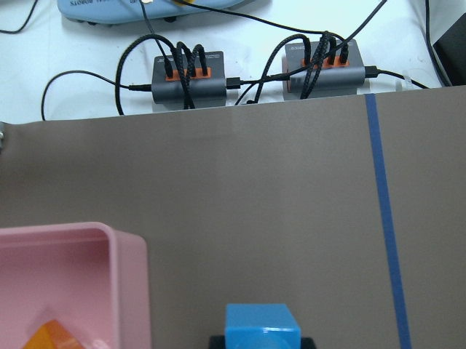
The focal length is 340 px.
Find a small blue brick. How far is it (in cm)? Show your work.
Location: (256, 326)
Edges: (226, 326), (298, 326)
Apparent size = 298 − 226 = 72 px
Real size ≈ 3.1 cm
Distance = focal length × real size ÷ apparent size = 340 × 3.1 ÷ 72 = 14.6 cm
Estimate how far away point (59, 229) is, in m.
0.222
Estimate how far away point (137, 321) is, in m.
0.260
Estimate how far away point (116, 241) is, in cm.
22.1
